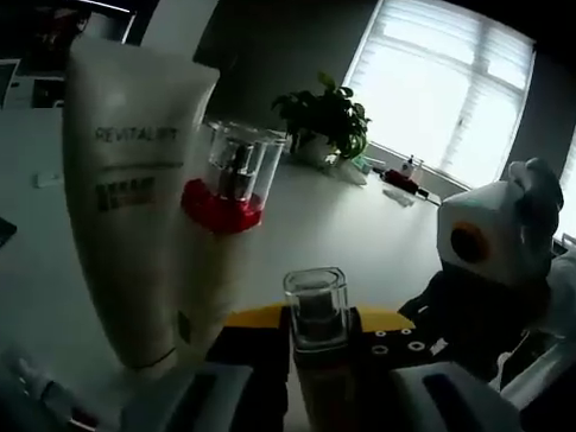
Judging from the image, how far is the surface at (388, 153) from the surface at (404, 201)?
Approx. 4.6 ft
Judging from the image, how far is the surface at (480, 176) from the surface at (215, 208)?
Approx. 8.1 ft
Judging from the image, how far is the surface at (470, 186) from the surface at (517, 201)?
Approx. 7.7 ft
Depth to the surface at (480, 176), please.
Approx. 5.8 ft
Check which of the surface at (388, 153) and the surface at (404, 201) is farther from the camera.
The surface at (388, 153)
